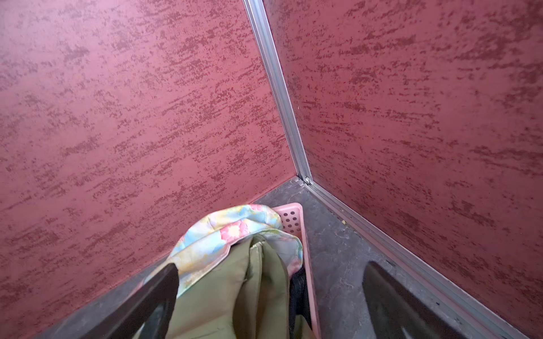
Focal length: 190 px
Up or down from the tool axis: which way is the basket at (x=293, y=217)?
down
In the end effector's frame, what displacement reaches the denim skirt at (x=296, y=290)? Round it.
right by 1 in, down by 6 in and forward by 4 in
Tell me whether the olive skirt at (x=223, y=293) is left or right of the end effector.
left
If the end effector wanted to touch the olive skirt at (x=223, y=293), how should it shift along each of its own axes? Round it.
left by 2 in, down by 5 in and forward by 2 in
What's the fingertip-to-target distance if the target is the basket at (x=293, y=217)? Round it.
11 in
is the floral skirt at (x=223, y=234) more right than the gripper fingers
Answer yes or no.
no
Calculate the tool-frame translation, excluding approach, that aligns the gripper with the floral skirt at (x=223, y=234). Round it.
left by 3 in and down by 6 in
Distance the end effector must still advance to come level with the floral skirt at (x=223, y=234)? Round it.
7 in
